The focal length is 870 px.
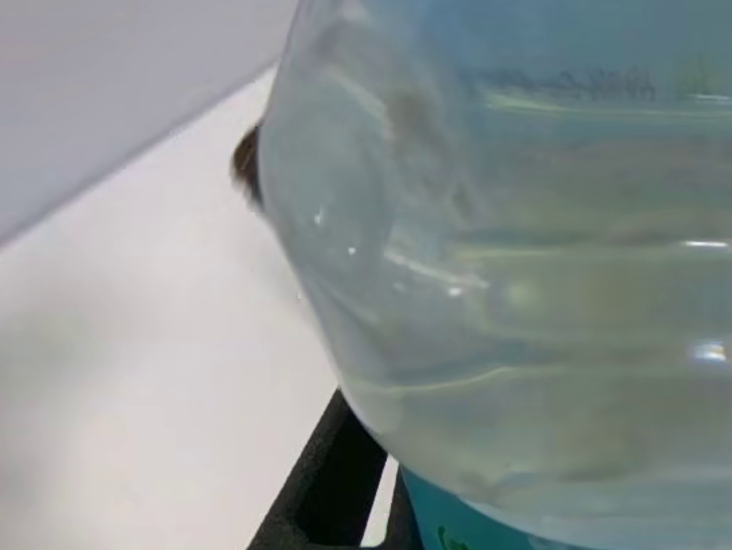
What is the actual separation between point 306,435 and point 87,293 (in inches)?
9.11

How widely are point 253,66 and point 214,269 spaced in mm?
213

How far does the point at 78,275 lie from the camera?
2.181 ft

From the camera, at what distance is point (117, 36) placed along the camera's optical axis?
68.2 cm

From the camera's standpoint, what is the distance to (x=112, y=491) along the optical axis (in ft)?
1.683

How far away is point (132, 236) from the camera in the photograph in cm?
67.6

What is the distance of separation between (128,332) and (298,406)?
0.154m

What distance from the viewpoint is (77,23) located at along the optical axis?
0.661m

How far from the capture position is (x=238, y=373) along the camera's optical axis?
54.0cm

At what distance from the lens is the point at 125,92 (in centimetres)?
70.2

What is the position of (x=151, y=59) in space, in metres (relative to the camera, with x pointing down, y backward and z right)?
(-0.158, -0.702, -0.152)

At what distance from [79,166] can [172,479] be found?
0.989 feet

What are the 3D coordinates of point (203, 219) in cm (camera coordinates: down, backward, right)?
(-3.8, -66.0, -11.0)

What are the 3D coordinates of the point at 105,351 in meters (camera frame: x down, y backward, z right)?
(0.049, -0.598, -0.159)

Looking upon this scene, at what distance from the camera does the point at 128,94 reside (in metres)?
0.705

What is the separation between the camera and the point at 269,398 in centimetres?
51.7
